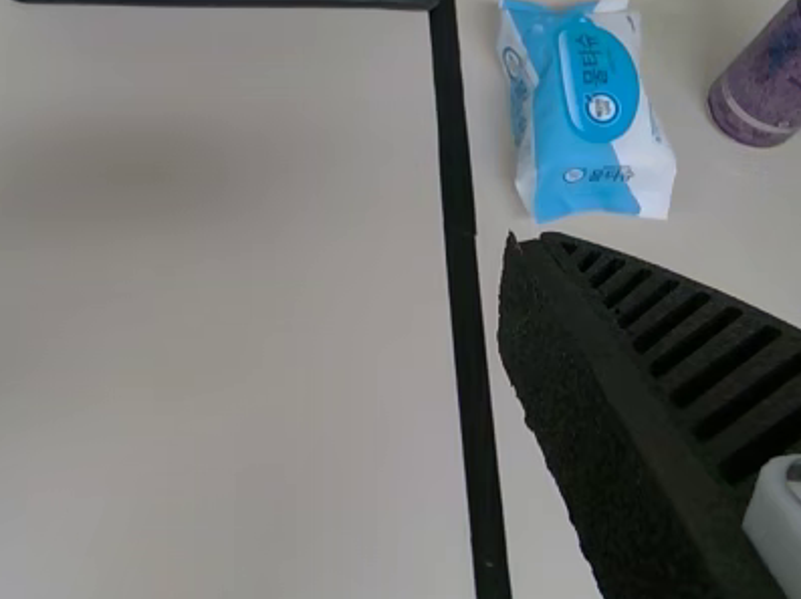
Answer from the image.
Question: In which direction, leftward or rightward from the camera, would a sideways sweep of the black strip at pixel x=448, y=77 bring it into contact with the blue-and-white wipes pack at pixel x=596, y=152? Answer in JSON.
Answer: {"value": "rightward"}

Question: So that the arms' paths don't cross, which object should the left-hand arm in the image handle, the black strip at pixel x=448, y=77 or the blue-and-white wipes pack at pixel x=596, y=152? Answer in JSON.
Answer: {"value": "the black strip"}

